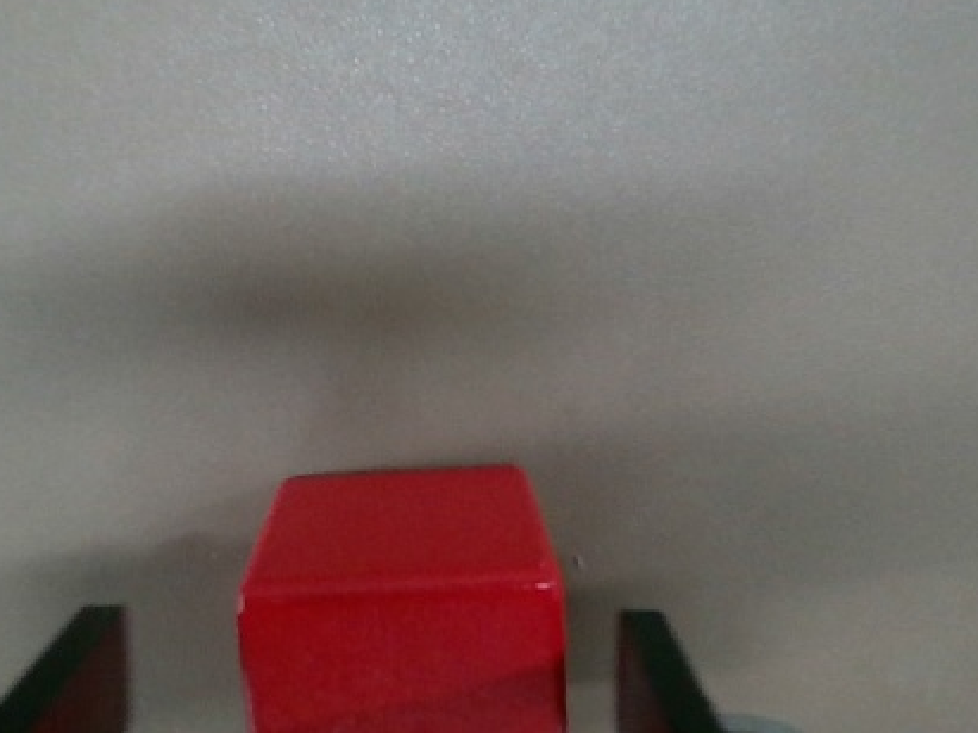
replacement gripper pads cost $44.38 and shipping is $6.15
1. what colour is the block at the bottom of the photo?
the block is red.
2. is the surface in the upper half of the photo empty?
yes, it's empty
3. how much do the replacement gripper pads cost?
the replacement gripper pads cost $44.38.
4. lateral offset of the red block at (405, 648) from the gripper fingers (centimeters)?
Right: 0.7 cm
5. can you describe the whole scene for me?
a shiny red block sits on a plain greyish surface, between two dark, blurry gripper fingers at the bottom of the view. soft shadows fall across the surface, and the edge of something rounded and grey-green just peeks in at the bottom right.
